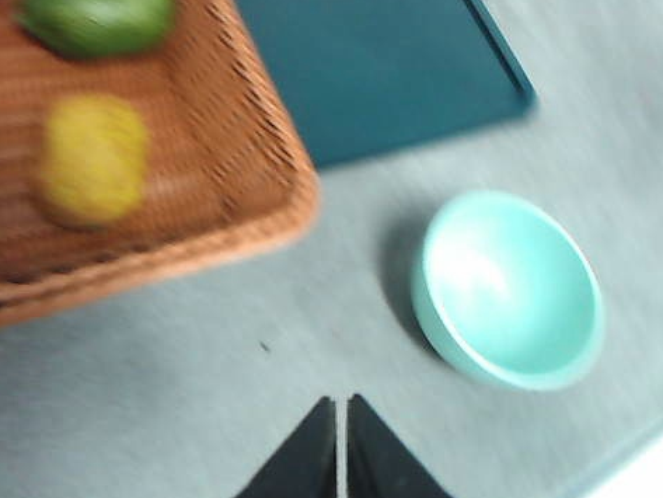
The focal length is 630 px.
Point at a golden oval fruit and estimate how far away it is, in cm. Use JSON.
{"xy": [91, 157], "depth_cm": 30.3}
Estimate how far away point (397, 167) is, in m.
0.447
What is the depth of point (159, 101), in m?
0.384
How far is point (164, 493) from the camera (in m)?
0.309
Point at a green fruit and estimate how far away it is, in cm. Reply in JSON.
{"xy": [98, 3], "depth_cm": 33.8}
